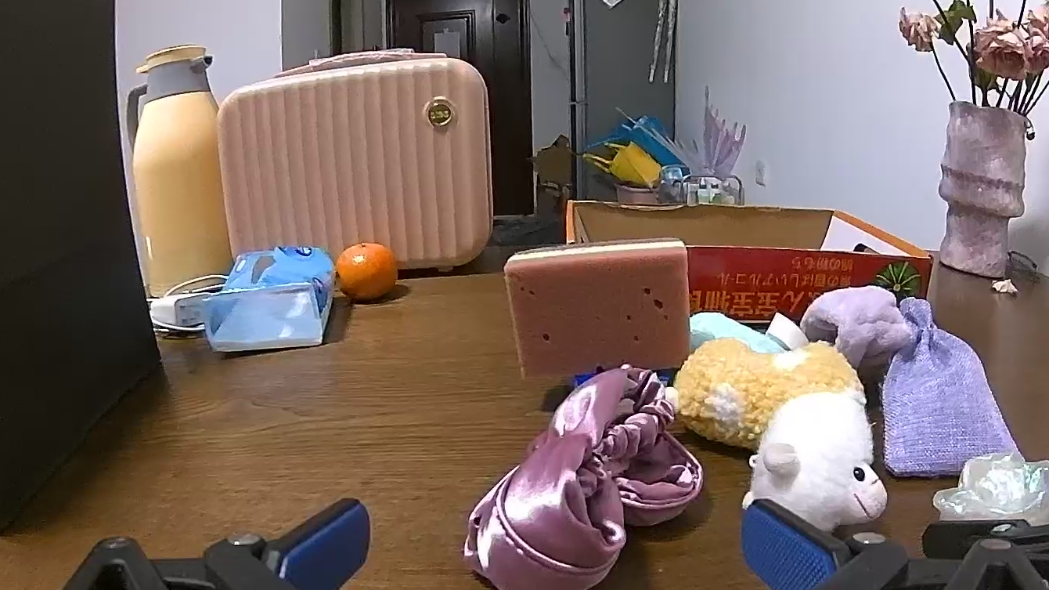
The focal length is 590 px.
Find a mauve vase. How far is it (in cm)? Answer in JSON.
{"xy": [984, 157], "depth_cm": 59.5}
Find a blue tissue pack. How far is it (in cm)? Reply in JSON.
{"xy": [275, 295], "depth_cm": 43.1}
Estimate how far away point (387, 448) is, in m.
0.319
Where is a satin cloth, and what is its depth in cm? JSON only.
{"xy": [606, 468], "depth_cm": 23.1}
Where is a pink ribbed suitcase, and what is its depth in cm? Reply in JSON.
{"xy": [358, 146], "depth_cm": 55.9}
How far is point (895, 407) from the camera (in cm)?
29.4
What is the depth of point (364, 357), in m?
0.436
